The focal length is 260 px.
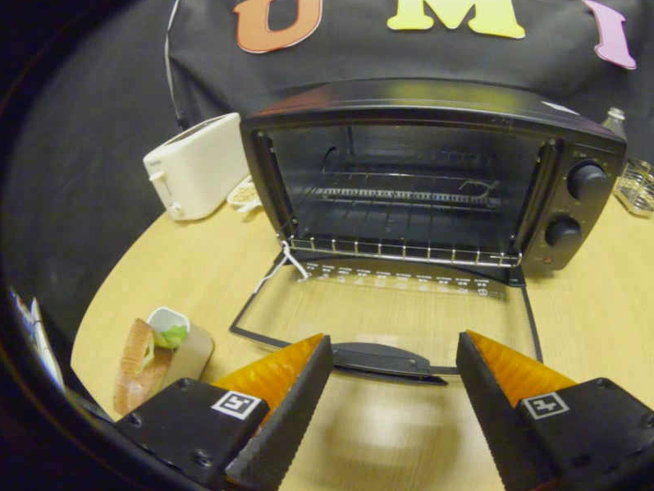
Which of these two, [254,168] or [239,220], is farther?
[239,220]

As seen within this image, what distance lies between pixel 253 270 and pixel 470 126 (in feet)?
1.004

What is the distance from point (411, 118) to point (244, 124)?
15.0cm

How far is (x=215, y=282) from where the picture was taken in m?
0.338

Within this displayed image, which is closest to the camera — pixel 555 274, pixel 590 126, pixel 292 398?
pixel 292 398

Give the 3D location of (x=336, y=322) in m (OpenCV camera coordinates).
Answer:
(0.006, 0.087, 0.253)

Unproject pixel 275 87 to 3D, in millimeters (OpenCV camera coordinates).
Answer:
(-180, -487, 598)

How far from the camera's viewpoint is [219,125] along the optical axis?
0.413m

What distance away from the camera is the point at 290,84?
0.583 meters

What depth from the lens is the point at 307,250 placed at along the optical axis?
0.312m

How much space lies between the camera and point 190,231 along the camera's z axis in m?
0.448

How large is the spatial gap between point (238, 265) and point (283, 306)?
0.380 ft

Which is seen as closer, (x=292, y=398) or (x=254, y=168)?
(x=292, y=398)

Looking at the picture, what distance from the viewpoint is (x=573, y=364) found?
138 mm

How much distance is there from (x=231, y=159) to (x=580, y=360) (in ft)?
2.059

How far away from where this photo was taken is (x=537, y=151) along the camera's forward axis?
0.147 meters

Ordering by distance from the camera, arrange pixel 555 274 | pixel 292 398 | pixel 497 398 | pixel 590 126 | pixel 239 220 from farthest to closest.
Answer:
pixel 239 220 > pixel 555 274 > pixel 590 126 > pixel 292 398 > pixel 497 398

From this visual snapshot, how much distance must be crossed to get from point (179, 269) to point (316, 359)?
0.347m

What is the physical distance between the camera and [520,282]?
0.208 m

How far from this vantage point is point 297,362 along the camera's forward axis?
118 millimetres

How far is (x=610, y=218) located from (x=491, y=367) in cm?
42.5

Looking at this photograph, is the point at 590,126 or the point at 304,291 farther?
the point at 304,291

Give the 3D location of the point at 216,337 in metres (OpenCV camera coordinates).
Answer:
(-0.136, 0.119, 0.269)
